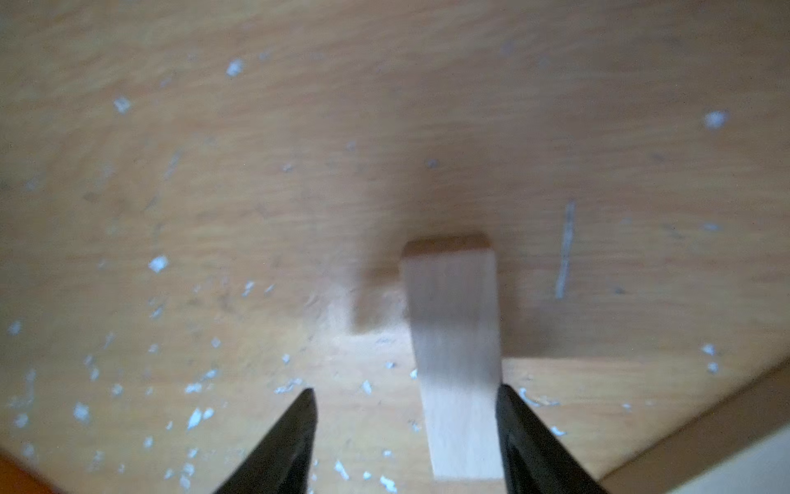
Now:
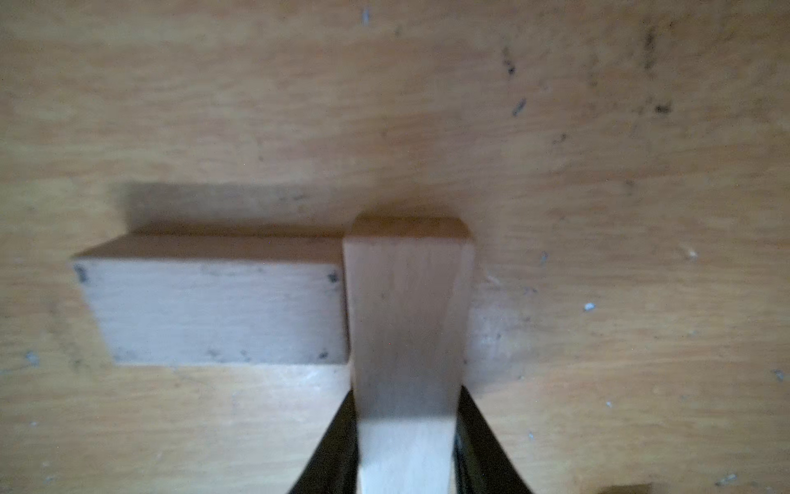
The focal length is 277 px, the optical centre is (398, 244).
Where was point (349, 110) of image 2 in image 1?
out of view
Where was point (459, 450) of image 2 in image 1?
on the gripper
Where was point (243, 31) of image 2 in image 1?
out of view
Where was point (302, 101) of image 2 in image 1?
out of view
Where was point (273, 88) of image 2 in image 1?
out of view
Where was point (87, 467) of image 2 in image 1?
out of view
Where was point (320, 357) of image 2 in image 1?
moved
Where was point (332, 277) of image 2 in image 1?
moved
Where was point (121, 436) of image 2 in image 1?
out of view
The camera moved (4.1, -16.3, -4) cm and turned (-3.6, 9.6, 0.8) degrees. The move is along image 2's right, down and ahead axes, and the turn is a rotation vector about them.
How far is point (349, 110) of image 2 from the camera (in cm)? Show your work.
In image 1: out of view, so can't triangulate
Depth by eye ≈ 6.3 cm
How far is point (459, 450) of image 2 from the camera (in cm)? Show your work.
In image 1: it moves with the camera, so can't triangulate
Depth by eye ≈ 8.2 cm
